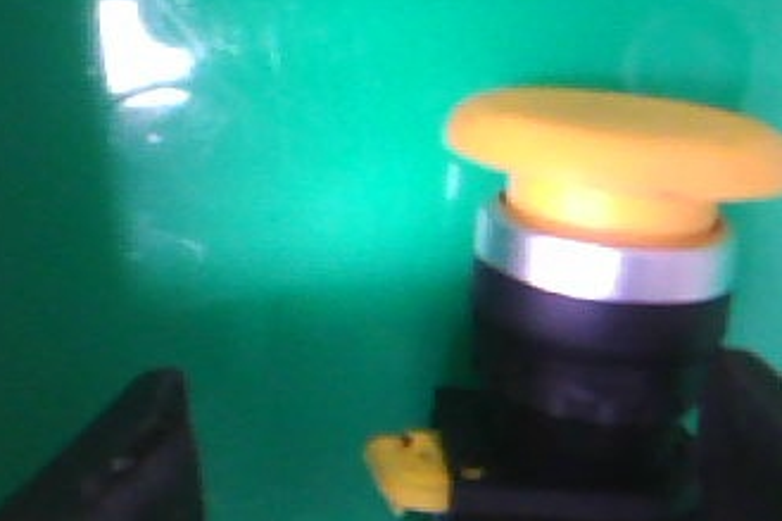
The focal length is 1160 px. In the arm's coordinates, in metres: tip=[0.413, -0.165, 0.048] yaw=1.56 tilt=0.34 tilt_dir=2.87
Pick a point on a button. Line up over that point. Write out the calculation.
Button: at (612, 303)
Where the gripper would land: (457, 453)
Error right in the picture ≈ 0.016 m
Error up in the picture ≈ 0.015 m
Picture right, in the arm's axes = (cos(yaw), sin(yaw)) = (cos(1.56), sin(1.56)) = (0.011, 1.000)
Picture up, in the arm's axes = (-sin(yaw), cos(yaw)) = (-1.000, 0.011)
Move = error right × picture right + error up × picture up = 0.016 × (0.011, 1.000) + 0.015 × (-1.000, 0.011) = (-0.015, 0.016) m
Target = tip + move = (0.413, -0.165) + (-0.015, 0.016) = (0.398, -0.149) m
Length of the move = √((-0.015)² + 0.016²) = 0.022 m
Lined up to begin with (within 0.02 m)? 0.022 ≥ 0.02, so no
